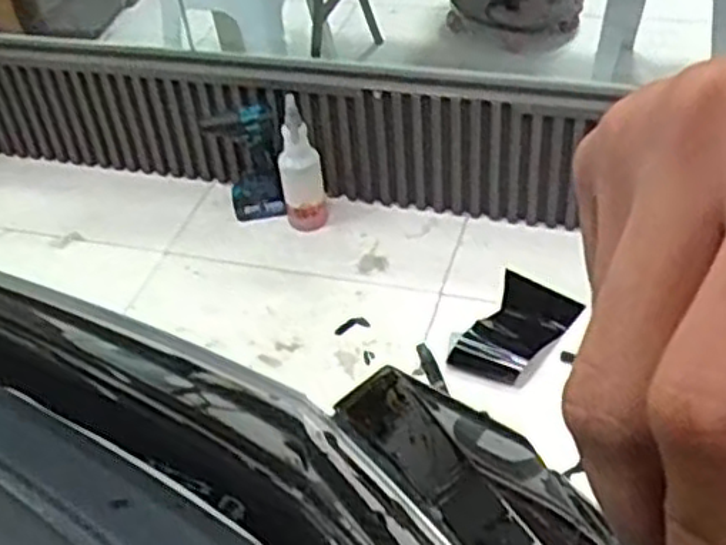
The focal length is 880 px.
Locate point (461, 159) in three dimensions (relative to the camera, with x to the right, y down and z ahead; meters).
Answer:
(0.197, -0.227, 1.774)

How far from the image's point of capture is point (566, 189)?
5.752 ft

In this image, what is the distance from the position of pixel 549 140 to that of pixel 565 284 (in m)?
0.286

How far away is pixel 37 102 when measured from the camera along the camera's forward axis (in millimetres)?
2096

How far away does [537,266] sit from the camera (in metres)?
1.771

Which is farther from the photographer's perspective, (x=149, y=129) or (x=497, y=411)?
(x=149, y=129)

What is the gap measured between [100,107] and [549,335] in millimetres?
1176

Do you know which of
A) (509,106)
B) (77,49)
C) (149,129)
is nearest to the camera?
(509,106)

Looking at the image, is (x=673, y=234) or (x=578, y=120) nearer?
(x=673, y=234)

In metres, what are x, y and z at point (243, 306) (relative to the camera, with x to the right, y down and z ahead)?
(-0.232, 0.065, 1.711)

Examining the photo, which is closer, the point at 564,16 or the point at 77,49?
the point at 77,49

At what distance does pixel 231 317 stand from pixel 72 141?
0.860 meters

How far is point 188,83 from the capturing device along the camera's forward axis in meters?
1.833

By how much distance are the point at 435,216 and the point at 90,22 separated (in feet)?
3.883

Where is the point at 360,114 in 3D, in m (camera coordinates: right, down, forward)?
(-0.005, -0.302, 1.697)

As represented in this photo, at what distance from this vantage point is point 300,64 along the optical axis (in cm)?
180.6

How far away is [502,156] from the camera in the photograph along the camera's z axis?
1765mm

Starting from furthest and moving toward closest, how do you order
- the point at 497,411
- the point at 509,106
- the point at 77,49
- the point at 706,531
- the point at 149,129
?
the point at 149,129
the point at 77,49
the point at 509,106
the point at 497,411
the point at 706,531

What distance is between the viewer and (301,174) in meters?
1.738

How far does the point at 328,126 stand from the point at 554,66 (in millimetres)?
723

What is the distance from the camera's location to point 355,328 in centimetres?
163.3

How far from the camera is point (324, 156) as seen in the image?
1.747 meters

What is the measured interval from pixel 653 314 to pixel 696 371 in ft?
0.059
